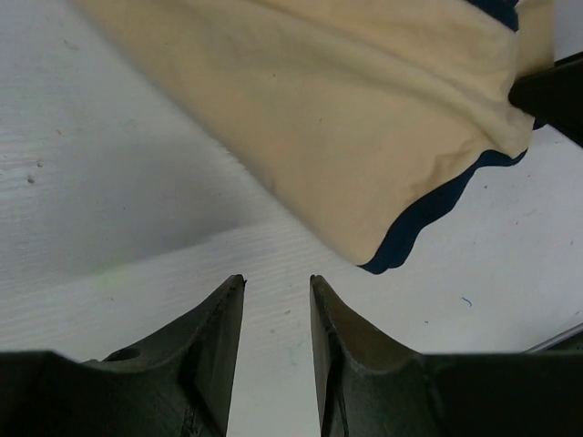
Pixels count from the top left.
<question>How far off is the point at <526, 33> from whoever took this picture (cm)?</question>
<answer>17.9 cm</answer>
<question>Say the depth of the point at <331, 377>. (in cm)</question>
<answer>7.5 cm</answer>
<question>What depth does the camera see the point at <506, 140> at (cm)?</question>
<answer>20.9 cm</answer>
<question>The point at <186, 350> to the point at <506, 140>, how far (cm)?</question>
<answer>21.4 cm</answer>
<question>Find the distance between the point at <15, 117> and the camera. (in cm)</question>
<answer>11.5 cm</answer>
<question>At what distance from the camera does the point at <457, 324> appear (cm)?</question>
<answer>31.9 cm</answer>
